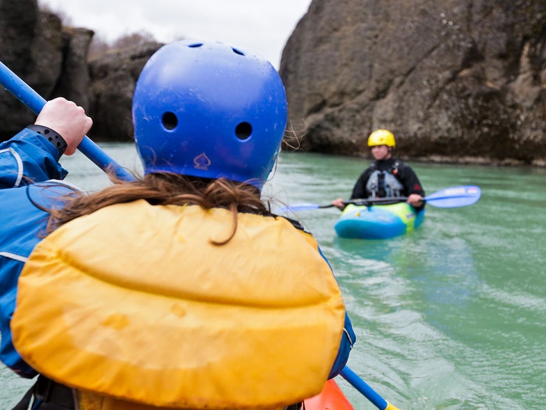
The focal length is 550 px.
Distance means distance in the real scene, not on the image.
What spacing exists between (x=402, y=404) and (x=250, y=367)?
1549mm

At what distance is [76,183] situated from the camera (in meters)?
8.17

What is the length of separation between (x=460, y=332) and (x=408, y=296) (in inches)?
23.7

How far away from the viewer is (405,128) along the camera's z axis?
49.1ft

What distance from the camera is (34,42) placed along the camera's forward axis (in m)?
15.4

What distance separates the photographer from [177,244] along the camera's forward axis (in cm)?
81

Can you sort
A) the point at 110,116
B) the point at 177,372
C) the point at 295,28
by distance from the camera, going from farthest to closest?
the point at 110,116 > the point at 295,28 > the point at 177,372

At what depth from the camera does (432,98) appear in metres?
14.7

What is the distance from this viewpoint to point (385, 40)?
15973 mm

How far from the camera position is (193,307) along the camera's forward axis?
80 centimetres

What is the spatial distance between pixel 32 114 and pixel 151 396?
16656 mm

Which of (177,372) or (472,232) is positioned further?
(472,232)

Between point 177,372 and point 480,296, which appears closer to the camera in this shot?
point 177,372

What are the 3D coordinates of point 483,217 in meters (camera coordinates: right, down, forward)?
(2.39, 0.14, 6.24)

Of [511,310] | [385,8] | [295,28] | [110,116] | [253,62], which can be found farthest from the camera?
[110,116]

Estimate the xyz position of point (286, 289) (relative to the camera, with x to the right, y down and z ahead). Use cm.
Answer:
(2, 13, 84)

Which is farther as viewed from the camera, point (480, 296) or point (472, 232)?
point (472, 232)

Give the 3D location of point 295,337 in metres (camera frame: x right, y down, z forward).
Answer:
(0.03, 0.20, 0.83)

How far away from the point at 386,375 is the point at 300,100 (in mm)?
16277

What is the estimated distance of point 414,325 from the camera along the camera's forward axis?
2942 millimetres

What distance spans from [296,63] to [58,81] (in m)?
8.22

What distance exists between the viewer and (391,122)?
50.2ft

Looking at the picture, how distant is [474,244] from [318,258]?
14.3 feet
